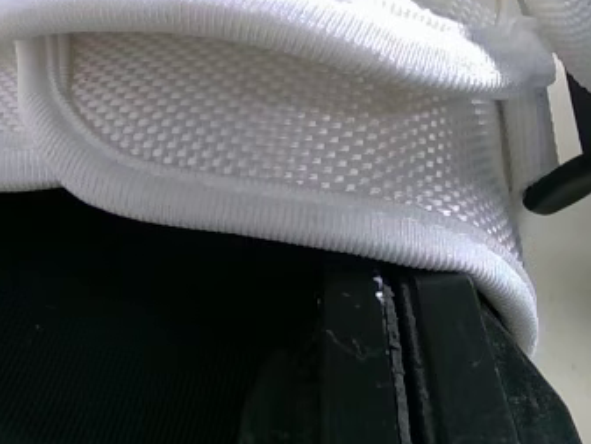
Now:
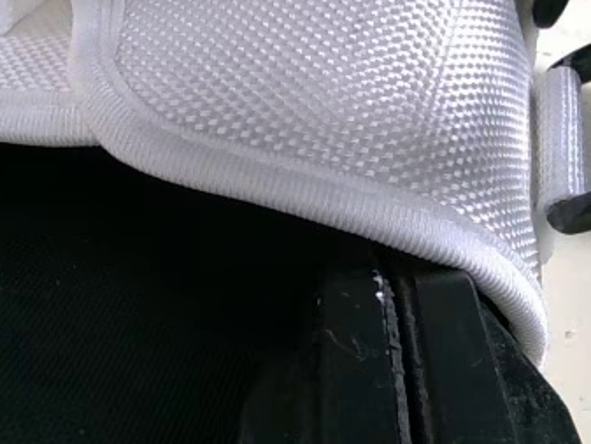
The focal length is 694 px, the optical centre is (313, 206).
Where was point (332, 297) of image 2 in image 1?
on the gripper
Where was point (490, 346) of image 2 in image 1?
on the gripper
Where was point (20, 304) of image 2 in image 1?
out of view
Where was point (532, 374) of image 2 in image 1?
on the gripper
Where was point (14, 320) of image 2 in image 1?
out of view
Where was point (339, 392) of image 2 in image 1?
on the gripper
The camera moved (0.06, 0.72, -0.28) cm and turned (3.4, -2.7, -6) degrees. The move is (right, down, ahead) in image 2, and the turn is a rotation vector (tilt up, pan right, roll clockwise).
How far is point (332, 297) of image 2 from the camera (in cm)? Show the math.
In image 1: it moves with the camera, so can't triangulate
Depth by eye: about 6.8 cm
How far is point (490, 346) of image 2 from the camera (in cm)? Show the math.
In image 1: it moves with the camera, so can't triangulate
Depth by eye: about 6.5 cm
